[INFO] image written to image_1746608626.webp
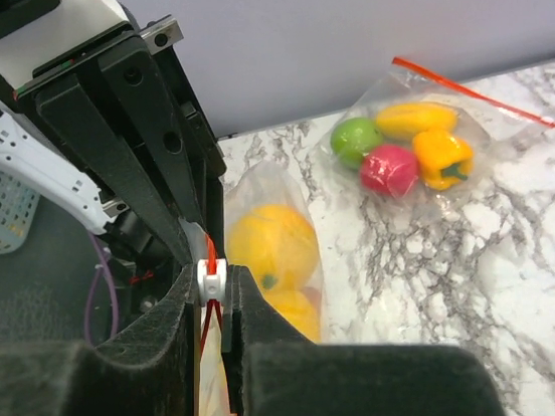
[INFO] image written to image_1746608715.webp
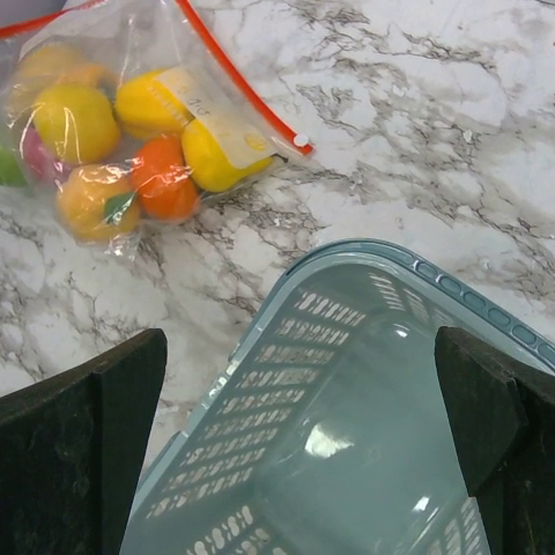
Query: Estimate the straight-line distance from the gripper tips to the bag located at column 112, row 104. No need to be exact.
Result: About 0.45 metres.
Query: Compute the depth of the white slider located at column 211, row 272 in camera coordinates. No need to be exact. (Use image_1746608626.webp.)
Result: About 0.13 metres.
